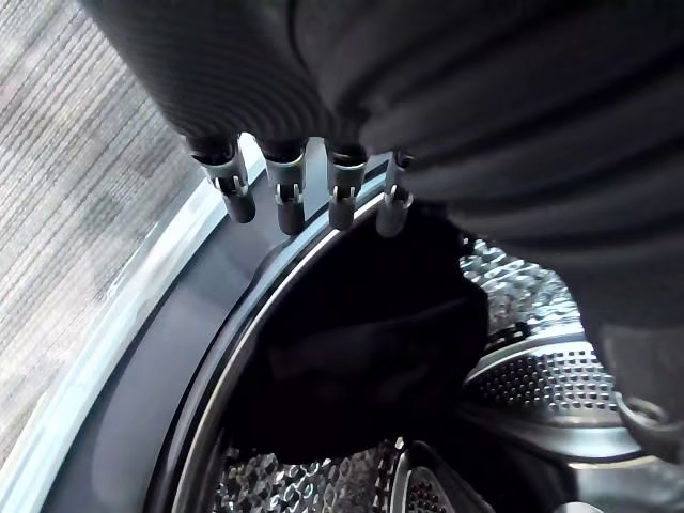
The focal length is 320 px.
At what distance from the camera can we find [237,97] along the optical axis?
2.88 inches

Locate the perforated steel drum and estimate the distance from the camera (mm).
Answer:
[523, 363], 493 mm

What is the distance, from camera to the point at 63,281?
1.561 ft

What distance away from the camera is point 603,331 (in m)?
0.09

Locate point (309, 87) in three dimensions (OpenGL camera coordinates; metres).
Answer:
(-0.009, 0.038, -0.069)

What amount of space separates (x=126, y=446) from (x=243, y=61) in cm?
24.8

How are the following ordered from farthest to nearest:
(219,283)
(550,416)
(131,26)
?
(550,416) → (219,283) → (131,26)

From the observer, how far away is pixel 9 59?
34.9 centimetres

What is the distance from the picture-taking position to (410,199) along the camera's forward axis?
0.396 ft

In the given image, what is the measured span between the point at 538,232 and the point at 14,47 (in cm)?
55.0

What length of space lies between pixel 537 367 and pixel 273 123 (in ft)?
1.76

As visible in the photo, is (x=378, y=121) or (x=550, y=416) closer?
(x=378, y=121)

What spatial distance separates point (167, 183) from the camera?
0.46 m

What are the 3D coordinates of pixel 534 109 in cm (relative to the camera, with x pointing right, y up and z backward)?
(3.0, 2.5, -5.2)

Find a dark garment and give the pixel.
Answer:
(374, 352)

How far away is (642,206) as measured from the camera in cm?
5.5

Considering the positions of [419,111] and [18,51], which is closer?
[419,111]

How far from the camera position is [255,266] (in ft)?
0.73

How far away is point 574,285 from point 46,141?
55.6cm
